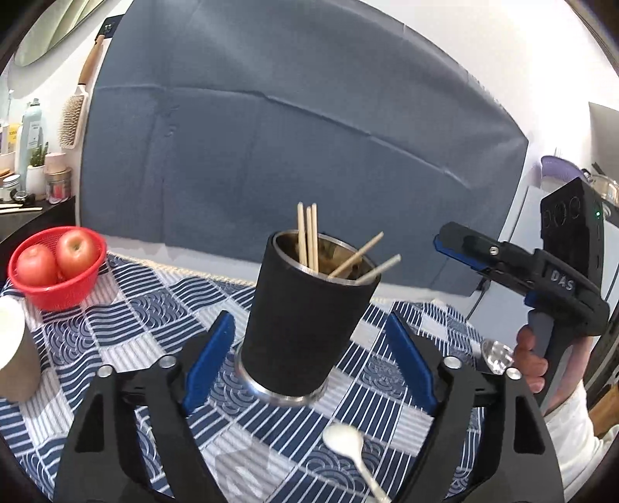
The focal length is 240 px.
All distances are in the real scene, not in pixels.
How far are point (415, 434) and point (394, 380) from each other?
0.311ft

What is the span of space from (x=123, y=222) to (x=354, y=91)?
51.9 cm

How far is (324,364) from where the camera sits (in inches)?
8.36

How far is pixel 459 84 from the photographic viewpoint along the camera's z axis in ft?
1.237

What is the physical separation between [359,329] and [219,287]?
247mm

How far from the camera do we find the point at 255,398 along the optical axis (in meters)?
0.215

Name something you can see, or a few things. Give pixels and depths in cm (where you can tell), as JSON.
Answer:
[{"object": "white spoon", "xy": [348, 445], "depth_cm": 17.5}, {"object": "blue patterned tablecloth", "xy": [128, 321], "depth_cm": 23.0}, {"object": "paper cup", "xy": [16, 348]}, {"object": "metal spoon", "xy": [497, 354], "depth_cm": 35.9}, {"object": "grey cloth backdrop", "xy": [290, 155], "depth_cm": 39.5}]

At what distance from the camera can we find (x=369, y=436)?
19.9 cm

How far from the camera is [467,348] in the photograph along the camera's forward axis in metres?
0.412

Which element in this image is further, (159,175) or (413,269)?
(413,269)

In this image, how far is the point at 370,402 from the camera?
0.811 ft

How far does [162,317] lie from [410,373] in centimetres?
30.4

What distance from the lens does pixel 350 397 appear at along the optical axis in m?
0.249

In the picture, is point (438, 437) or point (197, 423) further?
point (197, 423)

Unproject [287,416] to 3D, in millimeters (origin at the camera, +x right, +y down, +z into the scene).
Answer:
(-22, 172, 206)

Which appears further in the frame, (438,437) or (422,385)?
(422,385)

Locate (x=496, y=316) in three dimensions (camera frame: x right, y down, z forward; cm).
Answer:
(67.7, 23.3, 64.0)

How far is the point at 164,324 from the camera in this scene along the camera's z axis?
256 mm
